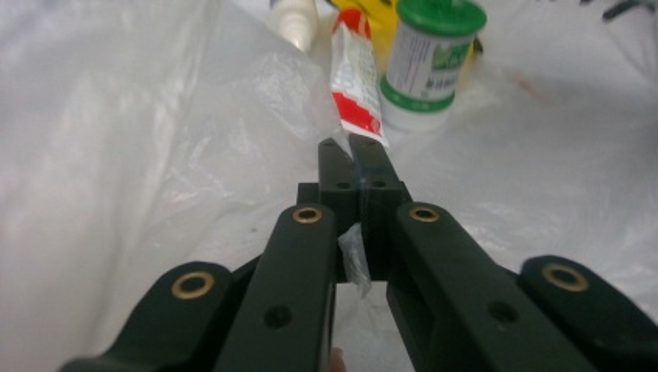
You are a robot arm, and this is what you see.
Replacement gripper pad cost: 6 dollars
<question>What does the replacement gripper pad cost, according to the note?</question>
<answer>6 dollars</answer>
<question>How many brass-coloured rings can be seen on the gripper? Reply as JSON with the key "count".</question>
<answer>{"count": 4}</answer>
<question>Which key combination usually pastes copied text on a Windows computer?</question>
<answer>Ctrl+V</answer>
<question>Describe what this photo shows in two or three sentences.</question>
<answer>A black gripper reaches in from the bottom of the view over crinkled, whitish plastic sheeting. Just past its tips are a red and white tube and a white container with a green lid. Part of a white bottle and something yellow can be seen behind them.</answer>
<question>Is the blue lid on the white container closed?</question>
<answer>The lid on the white container is green, not blue, and it looks closed.</answer>
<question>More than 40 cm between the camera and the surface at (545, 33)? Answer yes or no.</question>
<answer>no</answer>
